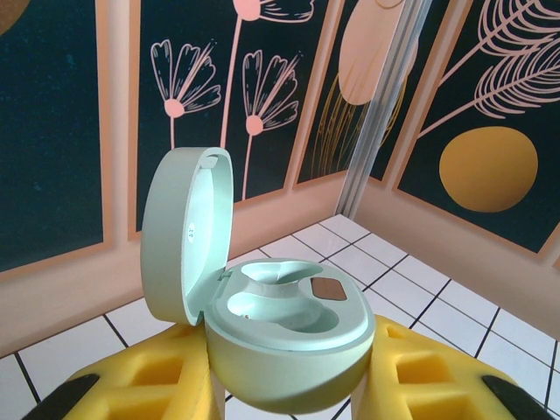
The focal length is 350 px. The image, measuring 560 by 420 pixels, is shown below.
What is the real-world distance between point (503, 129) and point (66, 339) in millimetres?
806

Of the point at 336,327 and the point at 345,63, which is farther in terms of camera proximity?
the point at 345,63

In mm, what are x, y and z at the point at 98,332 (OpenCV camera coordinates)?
(-232, 156, 443)

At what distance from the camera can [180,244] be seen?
63mm

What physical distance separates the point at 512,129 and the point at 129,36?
2.219 feet

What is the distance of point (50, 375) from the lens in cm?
38.3

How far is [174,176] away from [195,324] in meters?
0.035

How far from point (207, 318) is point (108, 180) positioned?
0.373 meters

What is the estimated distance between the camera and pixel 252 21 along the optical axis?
442mm

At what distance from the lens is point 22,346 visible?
0.408 m

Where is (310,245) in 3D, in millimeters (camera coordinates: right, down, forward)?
(67, 71, 733)

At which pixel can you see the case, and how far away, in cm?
(289, 337), 6.6 cm

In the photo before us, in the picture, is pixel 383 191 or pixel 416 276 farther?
pixel 383 191

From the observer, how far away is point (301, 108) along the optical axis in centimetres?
60.5

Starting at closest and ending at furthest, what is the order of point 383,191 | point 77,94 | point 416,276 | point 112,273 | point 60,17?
1. point 60,17
2. point 77,94
3. point 112,273
4. point 416,276
5. point 383,191

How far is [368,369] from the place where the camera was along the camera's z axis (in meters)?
0.070

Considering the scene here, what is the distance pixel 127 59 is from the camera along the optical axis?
1.147 feet

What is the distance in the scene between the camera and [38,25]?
28.5 cm

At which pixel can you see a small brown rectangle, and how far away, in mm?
(328, 290), 90 mm
